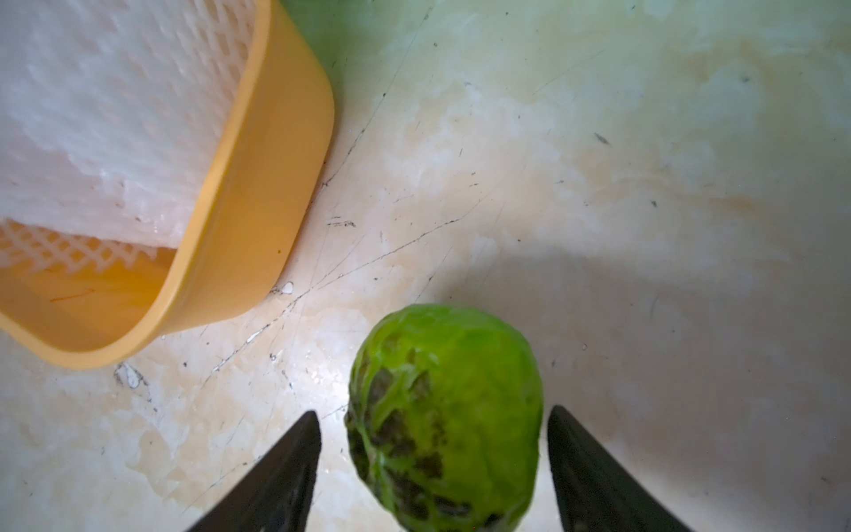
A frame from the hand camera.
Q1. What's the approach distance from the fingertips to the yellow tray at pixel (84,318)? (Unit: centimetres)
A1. 3 cm.

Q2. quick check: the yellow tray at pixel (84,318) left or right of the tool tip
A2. Left.

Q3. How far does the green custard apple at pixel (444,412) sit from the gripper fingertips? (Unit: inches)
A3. 1 in.

